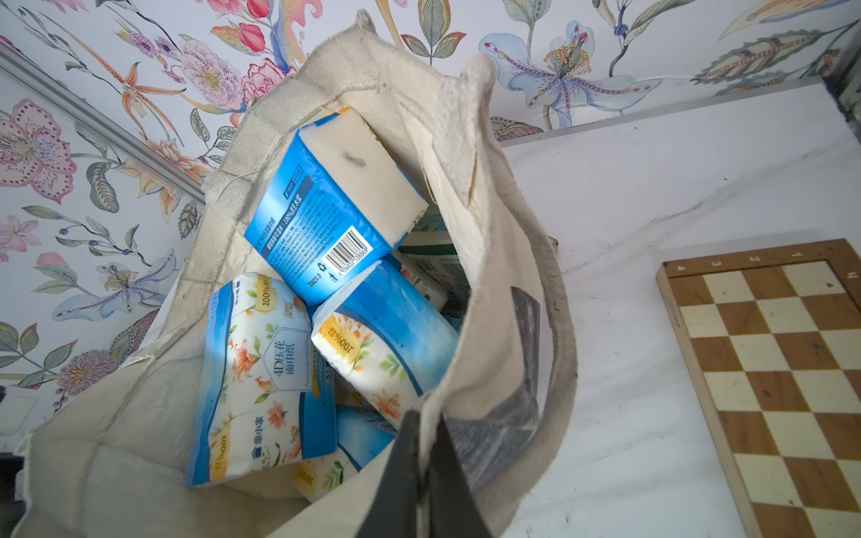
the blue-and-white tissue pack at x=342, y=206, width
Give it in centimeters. 8.4 cm
